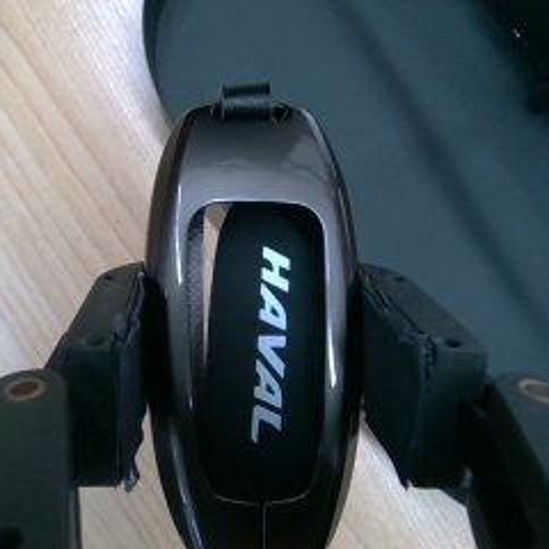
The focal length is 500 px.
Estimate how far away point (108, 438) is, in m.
0.07
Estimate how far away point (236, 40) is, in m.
0.22
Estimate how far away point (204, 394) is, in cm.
8.3
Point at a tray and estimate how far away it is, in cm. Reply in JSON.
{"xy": [458, 186], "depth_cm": 21.8}
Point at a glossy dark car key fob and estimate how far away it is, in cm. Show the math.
Position in the image: (250, 332)
Edge pixels: (149, 316), (353, 316)
Apparent size = 353 - 149 = 204 px
True size ~ 3.4 cm
Depth = focal length * true size / apparent size = 500 * 3.4 / 204 = 8.3 cm
